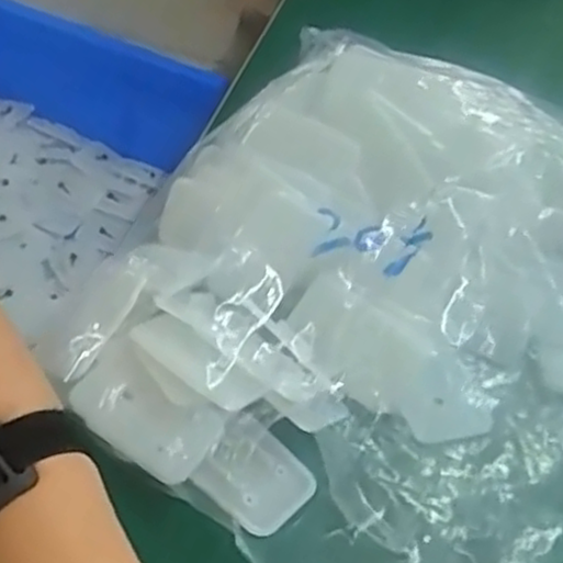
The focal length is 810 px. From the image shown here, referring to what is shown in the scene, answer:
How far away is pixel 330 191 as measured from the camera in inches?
17.61

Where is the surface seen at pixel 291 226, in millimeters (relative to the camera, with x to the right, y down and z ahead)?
(5, -29, 423)

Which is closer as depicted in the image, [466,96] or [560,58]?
[466,96]

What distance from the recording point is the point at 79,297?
73.3 cm

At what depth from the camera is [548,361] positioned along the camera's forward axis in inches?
16.67

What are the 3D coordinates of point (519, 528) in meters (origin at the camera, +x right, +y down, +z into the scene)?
(0.106, 0.110, 0.371)

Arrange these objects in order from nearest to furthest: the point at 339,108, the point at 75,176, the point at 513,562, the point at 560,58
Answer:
1. the point at 513,562
2. the point at 339,108
3. the point at 560,58
4. the point at 75,176

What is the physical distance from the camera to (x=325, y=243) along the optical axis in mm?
403

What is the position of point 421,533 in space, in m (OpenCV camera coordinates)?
(0.063, 0.114, 0.372)

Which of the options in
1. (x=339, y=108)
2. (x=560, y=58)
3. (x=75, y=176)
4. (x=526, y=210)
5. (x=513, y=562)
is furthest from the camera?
(x=75, y=176)

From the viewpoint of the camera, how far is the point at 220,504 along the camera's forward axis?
36.9 centimetres

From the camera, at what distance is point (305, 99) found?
46.5 centimetres

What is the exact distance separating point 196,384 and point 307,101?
7.35 inches

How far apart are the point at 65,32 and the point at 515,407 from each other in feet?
1.96

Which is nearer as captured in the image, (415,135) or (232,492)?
(232,492)

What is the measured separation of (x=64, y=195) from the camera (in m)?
0.80

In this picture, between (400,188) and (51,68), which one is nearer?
(400,188)

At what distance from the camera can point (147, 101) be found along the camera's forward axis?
2.655 feet

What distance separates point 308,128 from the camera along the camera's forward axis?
1.499 ft

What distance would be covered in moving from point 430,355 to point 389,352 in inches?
0.90

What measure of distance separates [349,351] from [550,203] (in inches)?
5.18

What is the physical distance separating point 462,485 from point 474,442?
0.081 feet

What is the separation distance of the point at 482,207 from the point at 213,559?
0.691 ft
